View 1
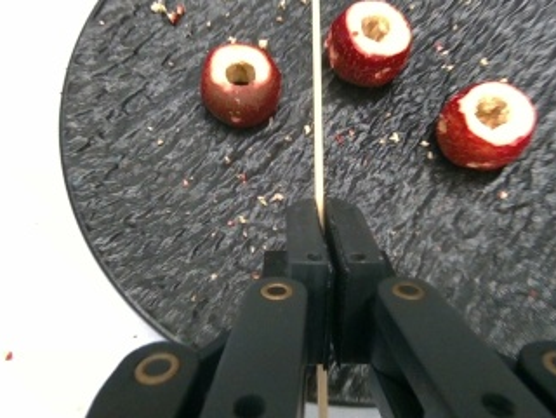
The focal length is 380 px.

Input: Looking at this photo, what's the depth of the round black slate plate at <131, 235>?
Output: About 0.12 meters.
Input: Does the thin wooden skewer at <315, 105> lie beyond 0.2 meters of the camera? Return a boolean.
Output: False
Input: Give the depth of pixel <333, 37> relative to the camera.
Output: Its depth is about 0.14 meters.
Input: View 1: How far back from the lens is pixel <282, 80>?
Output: It's 0.15 meters away.
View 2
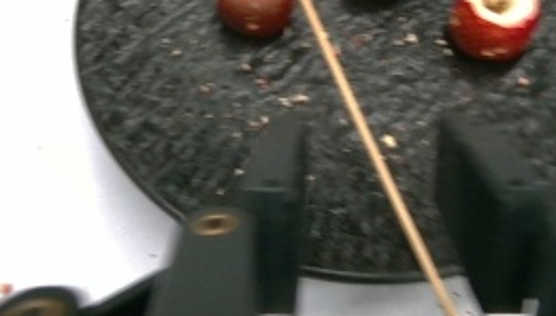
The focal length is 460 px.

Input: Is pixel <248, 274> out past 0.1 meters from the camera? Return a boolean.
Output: False
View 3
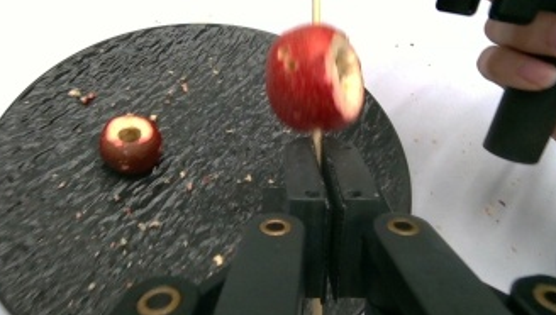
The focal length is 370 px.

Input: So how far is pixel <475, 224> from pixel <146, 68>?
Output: Around 0.22 meters.
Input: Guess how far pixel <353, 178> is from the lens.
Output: 0.08 meters.
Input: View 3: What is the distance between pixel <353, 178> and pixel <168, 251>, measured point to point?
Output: About 0.11 meters, straight-line.
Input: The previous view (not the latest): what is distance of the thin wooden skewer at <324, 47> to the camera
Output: Somewhere near 0.17 meters.
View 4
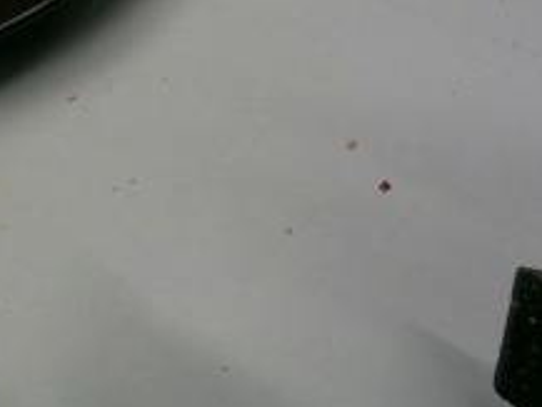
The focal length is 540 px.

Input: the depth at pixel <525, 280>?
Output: Looks like 0.09 meters.
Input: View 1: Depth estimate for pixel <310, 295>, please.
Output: Maybe 0.08 meters.
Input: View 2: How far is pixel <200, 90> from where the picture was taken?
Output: I'd estimate 0.16 meters.
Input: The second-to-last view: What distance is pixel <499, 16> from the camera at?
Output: Close to 0.12 meters.
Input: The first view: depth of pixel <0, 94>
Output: Its depth is about 0.16 meters.
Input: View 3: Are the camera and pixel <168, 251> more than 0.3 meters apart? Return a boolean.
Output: False
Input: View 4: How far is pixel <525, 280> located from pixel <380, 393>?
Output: Straight line: 0.04 meters.
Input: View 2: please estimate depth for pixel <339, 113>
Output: 0.16 meters, roughly.
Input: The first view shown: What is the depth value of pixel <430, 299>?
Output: Pixel <430, 299> sits about 0.07 meters away.
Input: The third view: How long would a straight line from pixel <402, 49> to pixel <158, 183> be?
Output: Estimated: 0.23 meters.
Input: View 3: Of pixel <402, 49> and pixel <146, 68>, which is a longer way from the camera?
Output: The farther one is pixel <402, 49>.
